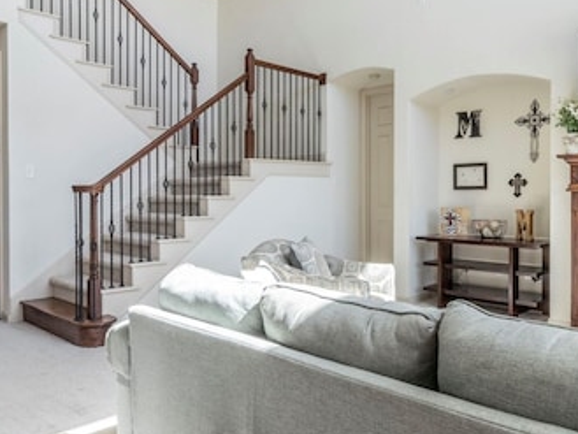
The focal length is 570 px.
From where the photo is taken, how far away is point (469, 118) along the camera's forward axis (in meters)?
5.69

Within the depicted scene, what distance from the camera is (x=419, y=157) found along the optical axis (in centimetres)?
574

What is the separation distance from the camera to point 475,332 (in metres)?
1.21

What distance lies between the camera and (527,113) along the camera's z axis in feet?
17.1

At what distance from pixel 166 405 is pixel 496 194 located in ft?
14.5

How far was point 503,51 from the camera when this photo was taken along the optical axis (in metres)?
4.77

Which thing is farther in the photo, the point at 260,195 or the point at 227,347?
the point at 260,195

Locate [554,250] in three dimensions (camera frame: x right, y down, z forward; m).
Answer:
(2.17, 0.27, 4.46)

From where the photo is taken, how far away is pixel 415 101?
18.4 ft

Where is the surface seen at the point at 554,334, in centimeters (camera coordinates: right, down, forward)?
(56, 25, 115)

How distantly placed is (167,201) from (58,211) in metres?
1.00

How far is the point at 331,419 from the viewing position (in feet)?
4.46

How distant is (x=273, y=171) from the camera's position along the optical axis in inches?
229

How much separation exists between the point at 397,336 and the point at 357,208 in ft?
17.5

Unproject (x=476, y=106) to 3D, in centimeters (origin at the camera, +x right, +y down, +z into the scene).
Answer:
(192, -113, 564)

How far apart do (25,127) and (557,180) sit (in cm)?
469

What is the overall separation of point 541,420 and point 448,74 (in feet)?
15.1

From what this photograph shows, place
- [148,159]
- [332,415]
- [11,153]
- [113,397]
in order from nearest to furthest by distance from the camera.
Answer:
[332,415], [113,397], [11,153], [148,159]

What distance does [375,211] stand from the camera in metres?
6.69

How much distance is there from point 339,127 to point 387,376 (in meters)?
5.33

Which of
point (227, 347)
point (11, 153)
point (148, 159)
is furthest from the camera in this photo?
point (148, 159)

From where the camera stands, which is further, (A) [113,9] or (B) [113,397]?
(A) [113,9]

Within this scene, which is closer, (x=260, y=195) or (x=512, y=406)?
(x=512, y=406)
